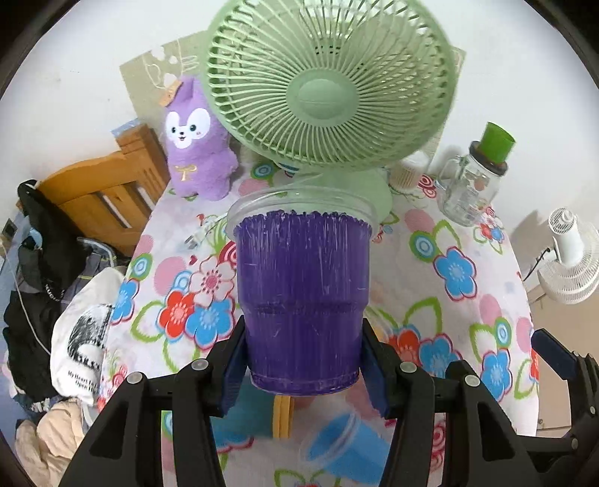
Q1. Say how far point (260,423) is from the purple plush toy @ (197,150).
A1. 14.6 inches.

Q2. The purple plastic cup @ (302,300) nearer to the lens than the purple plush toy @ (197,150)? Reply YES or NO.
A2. YES.

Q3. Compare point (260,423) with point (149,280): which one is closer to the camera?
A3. Point (260,423).

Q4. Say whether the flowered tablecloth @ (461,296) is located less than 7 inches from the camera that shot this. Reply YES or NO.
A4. NO.

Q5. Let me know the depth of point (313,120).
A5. 6.1 inches.

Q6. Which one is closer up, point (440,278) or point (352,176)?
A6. Point (440,278).

